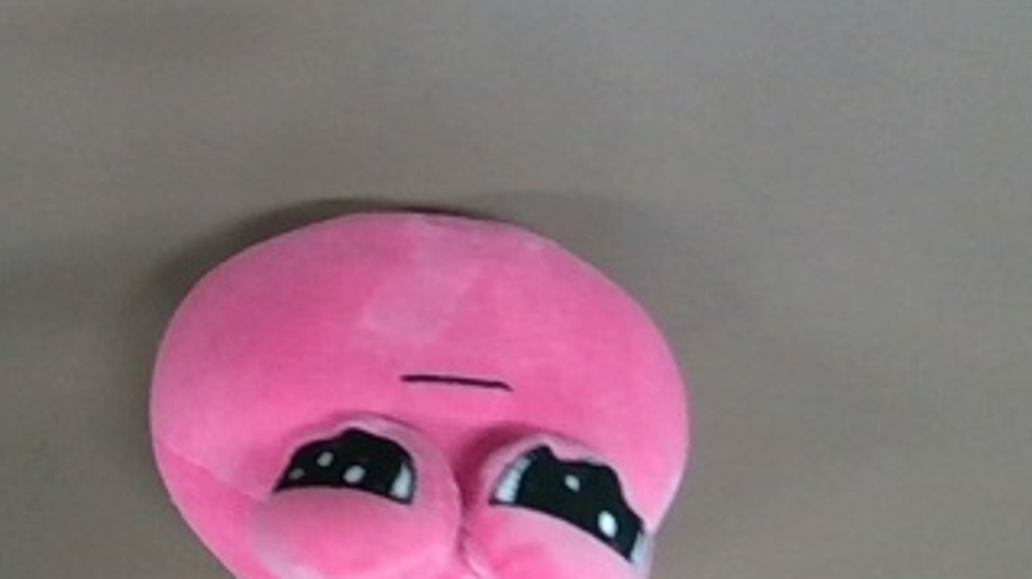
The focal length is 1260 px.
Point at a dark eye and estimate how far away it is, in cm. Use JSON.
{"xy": [567, 490], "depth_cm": 35.9}
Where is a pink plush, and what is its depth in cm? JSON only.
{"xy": [422, 418], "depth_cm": 39.1}
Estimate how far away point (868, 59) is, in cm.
48.0
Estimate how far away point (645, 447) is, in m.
0.418
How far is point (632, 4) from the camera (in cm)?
47.7
